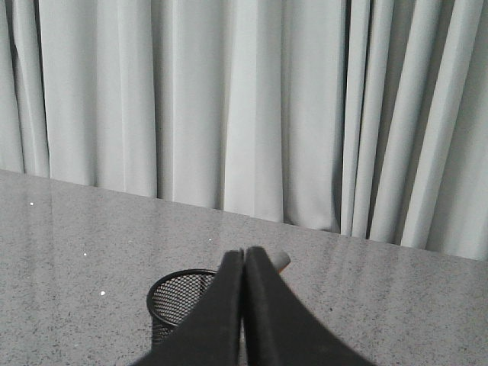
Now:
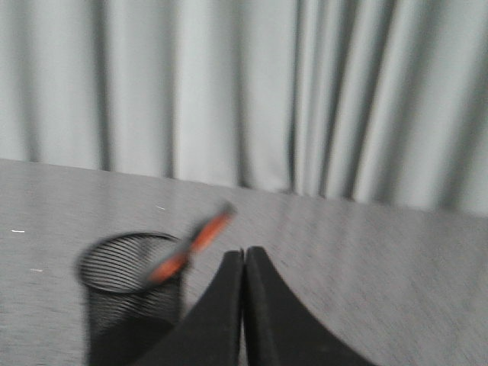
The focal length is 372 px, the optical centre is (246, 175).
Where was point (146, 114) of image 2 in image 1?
[200, 149]
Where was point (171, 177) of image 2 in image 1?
[219, 208]
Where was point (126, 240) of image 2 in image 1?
[185, 276]
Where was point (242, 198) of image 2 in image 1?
[287, 235]
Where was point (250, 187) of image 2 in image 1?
[293, 222]
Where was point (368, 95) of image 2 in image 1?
[417, 141]
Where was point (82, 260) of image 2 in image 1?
[151, 293]
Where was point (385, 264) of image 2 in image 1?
[431, 314]
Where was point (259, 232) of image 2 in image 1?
[303, 271]
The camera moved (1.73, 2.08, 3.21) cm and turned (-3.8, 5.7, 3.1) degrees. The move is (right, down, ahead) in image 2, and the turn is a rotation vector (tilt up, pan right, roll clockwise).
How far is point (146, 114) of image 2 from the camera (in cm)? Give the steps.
Match in image 1: (200, 149)
Lens distortion: small
Corrected for the turn = (200, 149) rotated by (3.8, -5.7, -3.1) degrees = (159, 127)
Disparity in x = 159 - 146 = 13 px
Pixels from centre = 159 - 246 = -87 px
Depth = (focal length * move right - pixels from centre * move ahead) / disparity = (372 * 1.73 - (-87) * 3.21) / 13 = (643.56 - (-279.27)) / 13 = 922.83 / 13 = 71.0 cm
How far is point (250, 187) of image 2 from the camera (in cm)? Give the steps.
Match in image 1: (293, 222)
Lens distortion: small
Corrected for the turn = (293, 222) rotated by (3.8, -5.7, -3.1) degrees = (257, 195)
Disparity in y = 195 - 187 = 8 px, too small to triangulate
Depth ~ 78.0 cm
